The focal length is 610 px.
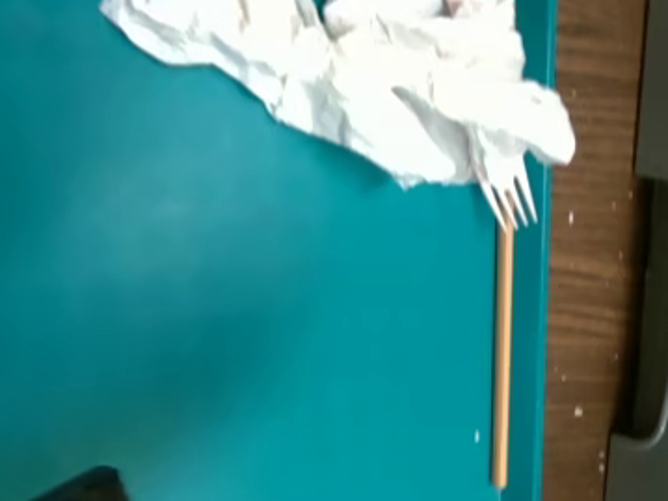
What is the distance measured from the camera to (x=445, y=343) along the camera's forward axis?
0.283 m

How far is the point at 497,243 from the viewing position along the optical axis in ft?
0.944

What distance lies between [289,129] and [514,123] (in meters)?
0.087

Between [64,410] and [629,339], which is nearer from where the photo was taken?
[64,410]

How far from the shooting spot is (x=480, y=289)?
0.946ft

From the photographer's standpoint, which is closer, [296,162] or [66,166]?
[66,166]

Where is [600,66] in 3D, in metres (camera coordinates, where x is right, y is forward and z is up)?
(0.141, 0.310, 0.098)

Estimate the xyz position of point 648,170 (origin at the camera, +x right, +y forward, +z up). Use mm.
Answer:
(174, 318, 45)

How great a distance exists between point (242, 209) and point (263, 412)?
0.271 ft

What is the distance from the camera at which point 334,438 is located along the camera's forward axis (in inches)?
10.38

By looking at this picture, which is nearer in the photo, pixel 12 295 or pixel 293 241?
pixel 12 295

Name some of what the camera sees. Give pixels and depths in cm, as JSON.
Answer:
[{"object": "napkins", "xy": [354, 62], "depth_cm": 22.0}]

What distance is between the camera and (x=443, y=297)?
280mm

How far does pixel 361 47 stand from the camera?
0.222 metres

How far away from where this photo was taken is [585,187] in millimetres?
313

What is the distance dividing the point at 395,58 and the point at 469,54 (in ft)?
0.133

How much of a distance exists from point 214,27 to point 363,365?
0.146 m

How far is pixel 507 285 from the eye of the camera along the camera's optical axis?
11.34 inches
